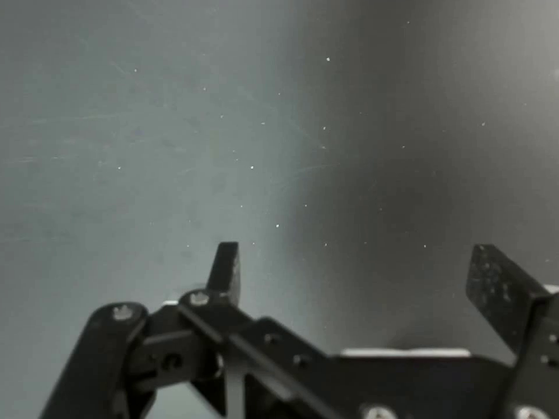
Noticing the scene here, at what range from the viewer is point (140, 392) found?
0.112 m

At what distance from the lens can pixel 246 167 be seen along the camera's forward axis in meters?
0.380

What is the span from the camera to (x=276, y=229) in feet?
1.246

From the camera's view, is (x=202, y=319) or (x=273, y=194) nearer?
(x=202, y=319)

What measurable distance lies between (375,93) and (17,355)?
0.403 meters

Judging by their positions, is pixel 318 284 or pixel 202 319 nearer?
pixel 202 319

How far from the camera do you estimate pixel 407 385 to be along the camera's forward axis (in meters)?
0.087

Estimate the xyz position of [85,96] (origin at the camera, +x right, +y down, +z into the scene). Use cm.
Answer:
(-17.6, -10.3, 38.8)

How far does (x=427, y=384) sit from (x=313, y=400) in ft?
0.093

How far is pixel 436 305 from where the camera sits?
0.373 meters

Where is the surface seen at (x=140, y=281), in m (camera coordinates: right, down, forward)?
(-0.126, 0.066, 0.387)

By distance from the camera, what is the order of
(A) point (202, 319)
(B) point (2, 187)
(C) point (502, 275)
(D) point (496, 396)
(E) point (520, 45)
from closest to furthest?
(D) point (496, 396) → (A) point (202, 319) → (C) point (502, 275) → (E) point (520, 45) → (B) point (2, 187)

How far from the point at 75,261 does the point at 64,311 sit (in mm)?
48

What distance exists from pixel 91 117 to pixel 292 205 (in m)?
0.199

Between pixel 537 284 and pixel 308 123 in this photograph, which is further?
pixel 308 123

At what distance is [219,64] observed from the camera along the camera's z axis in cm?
38.1

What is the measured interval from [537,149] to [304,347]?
36.0cm

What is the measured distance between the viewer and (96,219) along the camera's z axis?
1.274 ft

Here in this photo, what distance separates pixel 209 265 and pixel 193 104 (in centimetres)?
14.5

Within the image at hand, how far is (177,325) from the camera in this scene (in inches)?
4.38

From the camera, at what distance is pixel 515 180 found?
0.368m

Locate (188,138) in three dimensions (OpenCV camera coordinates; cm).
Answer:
(-8.2, -6.4, 38.3)

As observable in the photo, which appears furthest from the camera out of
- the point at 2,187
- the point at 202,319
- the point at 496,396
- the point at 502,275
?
the point at 2,187
